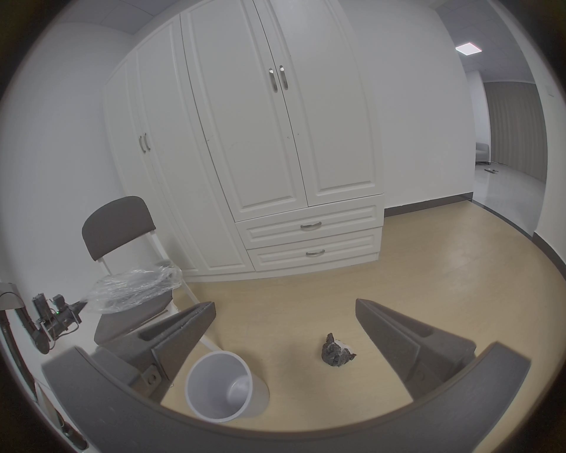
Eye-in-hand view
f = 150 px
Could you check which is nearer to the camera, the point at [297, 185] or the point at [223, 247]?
the point at [297, 185]
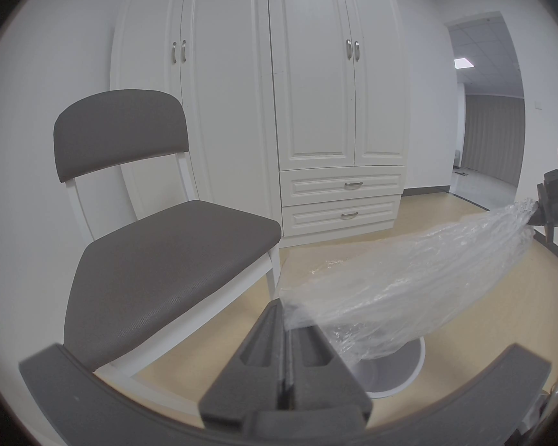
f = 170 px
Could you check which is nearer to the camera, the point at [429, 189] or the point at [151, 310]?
the point at [151, 310]
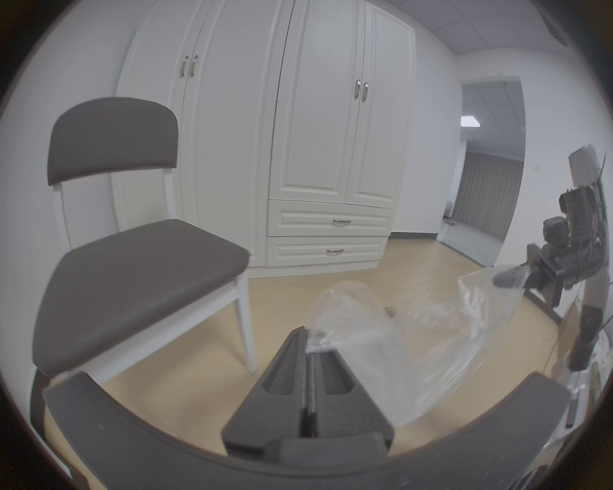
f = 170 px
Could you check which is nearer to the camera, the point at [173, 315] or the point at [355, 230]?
the point at [173, 315]
